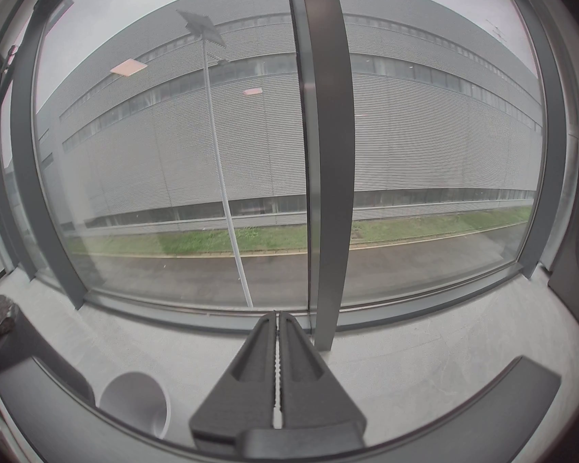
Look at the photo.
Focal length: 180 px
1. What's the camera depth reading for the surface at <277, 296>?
Roughly 0.672 m.
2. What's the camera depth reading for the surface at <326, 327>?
Roughly 0.504 m.
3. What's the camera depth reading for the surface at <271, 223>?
Roughly 0.535 m.
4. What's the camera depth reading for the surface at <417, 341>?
Roughly 0.548 m.
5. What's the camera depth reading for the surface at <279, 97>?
Roughly 0.374 m.
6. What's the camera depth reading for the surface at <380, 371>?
Roughly 0.486 m.
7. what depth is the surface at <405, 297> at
Roughly 0.696 m.
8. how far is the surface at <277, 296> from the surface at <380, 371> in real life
Roughly 0.470 m.
